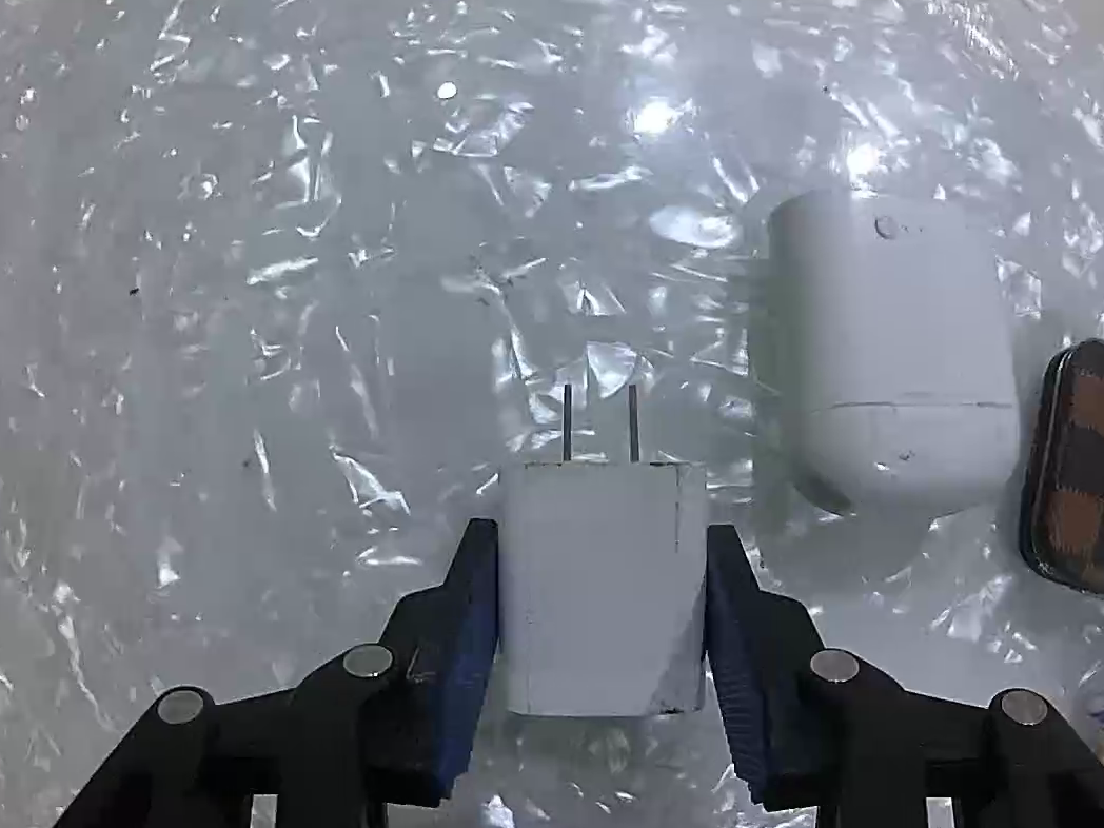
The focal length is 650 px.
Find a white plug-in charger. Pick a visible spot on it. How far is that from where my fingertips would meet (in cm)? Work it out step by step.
Where the fingertips would meet: at (608, 543), depth: about 13.1 cm
White plug-in charger: at (604, 544), depth: about 10.9 cm
Ahead = object depth - fingertip depth = 10.9 - 13.1 = -2.2 cm
Right of the fingertips: about -0.1 cm
Down from the fingertips: about -0.6 cm
Distance = sqrt(ahead^2 + right^2 + down^2) = sqrt((-2.2)^2 + (-0.1)^2 + (-0.6)^2) = 2.3 cm
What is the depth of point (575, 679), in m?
0.104
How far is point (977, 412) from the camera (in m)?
0.111
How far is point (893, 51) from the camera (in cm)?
16.4
